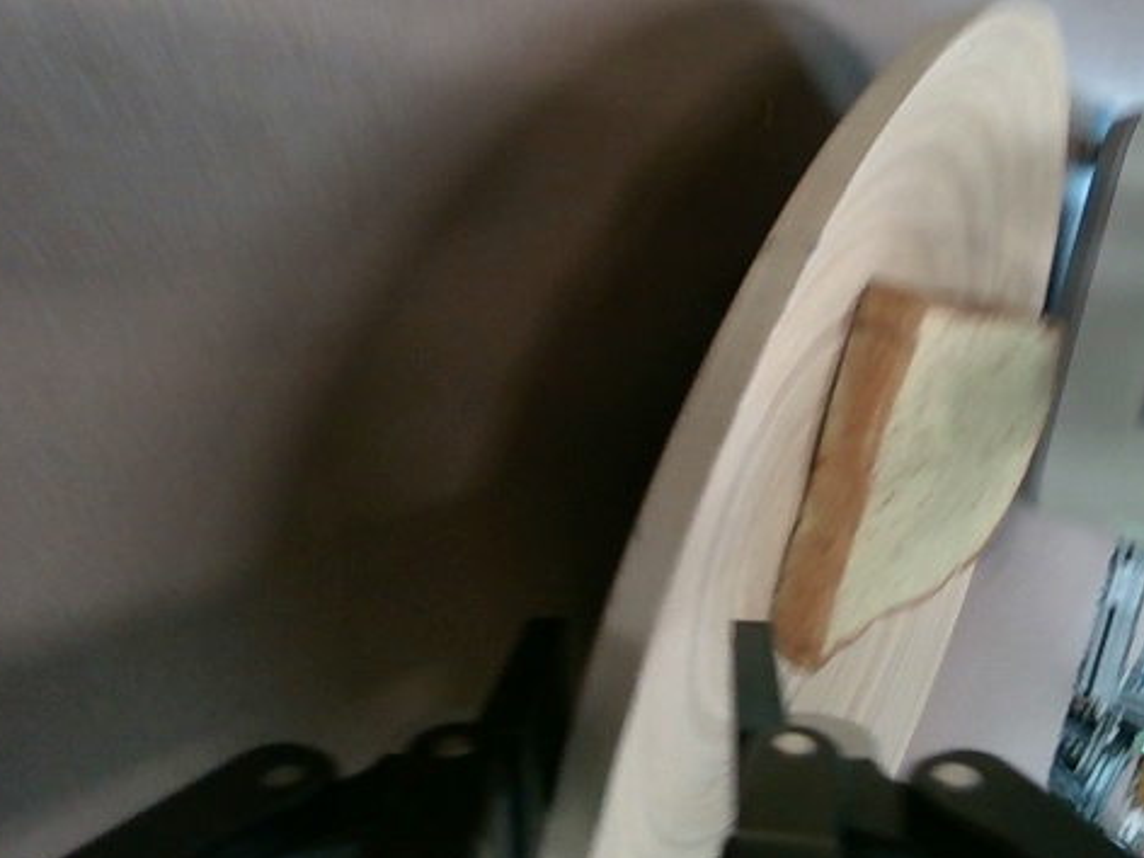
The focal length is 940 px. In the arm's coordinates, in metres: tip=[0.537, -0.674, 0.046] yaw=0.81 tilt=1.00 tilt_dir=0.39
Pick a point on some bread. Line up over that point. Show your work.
Bread: at (919, 471)
Going straight down, the gripper lands at: (458, 609)
Offset right in the image: about 0.122 m
Offset up in the image: about -0.015 m (measured parallel to the ground, though from here the point appears above the landing spot)
Image right, in the arm's axes = (cos(yaw), sin(yaw)) = (cos(0.81), sin(0.81)) = (0.689, 0.724)
Image up, in the arm's axes = (-sin(yaw), cos(yaw)) = (-0.724, 0.689)
Move = offset right * image right + offset up * image up = 0.122 * (0.689, 0.724) + (-0.015) * (-0.724, 0.689) = (0.095, 0.078) m
Target = tip + move = (0.537, -0.674) + (0.095, 0.078) = (0.632, -0.596) m
Distance to move = sqrt(0.095^2 + 0.078^2) = 0.123 m
Lined up to begin with (within 0.02 m)? 0.123 >= 0.02, so no
